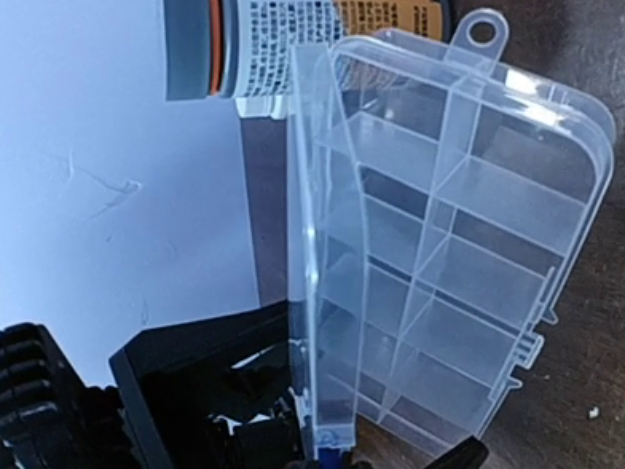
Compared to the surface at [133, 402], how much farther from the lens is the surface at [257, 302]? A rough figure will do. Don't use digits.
fifty-four centimetres
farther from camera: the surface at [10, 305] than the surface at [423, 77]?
yes
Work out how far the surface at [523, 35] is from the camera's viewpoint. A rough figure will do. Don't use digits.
sixteen centimetres
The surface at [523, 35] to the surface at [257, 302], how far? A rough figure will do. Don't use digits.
fifty-eight centimetres
